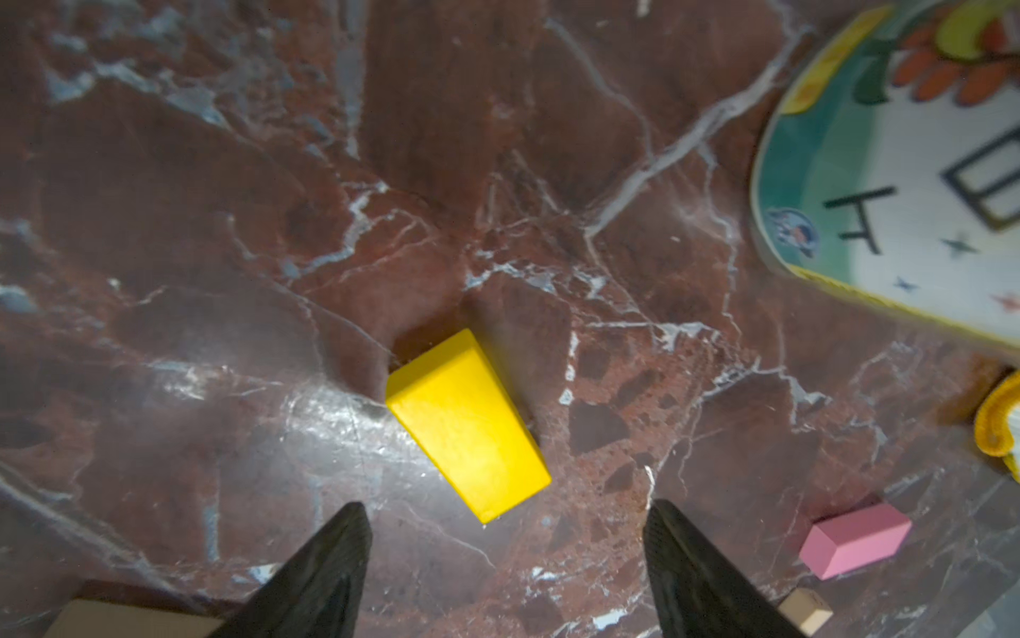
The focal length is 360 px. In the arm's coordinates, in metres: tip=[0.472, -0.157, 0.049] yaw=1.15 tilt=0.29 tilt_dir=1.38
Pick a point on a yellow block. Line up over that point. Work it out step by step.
Yellow block: pixel (466, 426)
Where the gripper would land: (489, 460)
Offset right in the picture ≈ -0.006 m
Offset up in the picture ≈ 0.014 m
Picture right, in the arm's axes = (cos(yaw), sin(yaw)) = (cos(1.15), sin(1.15)) = (0.408, 0.913)
Picture up, in the arm's axes = (-sin(yaw), cos(yaw)) = (-0.913, 0.408)
Move = offset right * picture right + offset up * picture up = -0.006 * (0.408, 0.913) + 0.014 * (-0.913, 0.408) = (-0.015, 0.000) m
Goal = tip + move = (0.472, -0.157) + (-0.015, 0.000) = (0.457, -0.157) m
Distance to move = sqrt((-0.015)^2 + 0.000^2) = 0.015 m
Lined up to begin with (within 0.02 m)? 0.015 < 0.02, so yes
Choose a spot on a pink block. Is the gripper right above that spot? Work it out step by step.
Pink block: pixel (853, 538)
Where the gripper would land: (489, 460)
Offset right in the picture ≈ 0.216 m
Offset up in the picture ≈ -0.111 m
Picture right, in the arm's axes = (cos(yaw), sin(yaw)) = (cos(1.15), sin(1.15)) = (0.408, 0.913)
Picture up, in the arm's axes = (-sin(yaw), cos(yaw)) = (-0.913, 0.408)
Move = offset right * picture right + offset up * picture up = 0.216 * (0.408, 0.913) + (-0.111) * (-0.913, 0.408) = (0.189, 0.152) m
Goal = tip + move = (0.472, -0.157) + (0.189, 0.152) = (0.661, -0.005) m
Distance to move = sqrt(0.189^2 + 0.152^2) = 0.243 m
Lined up (within 0.02 m)? 0.243 >= 0.02, so no
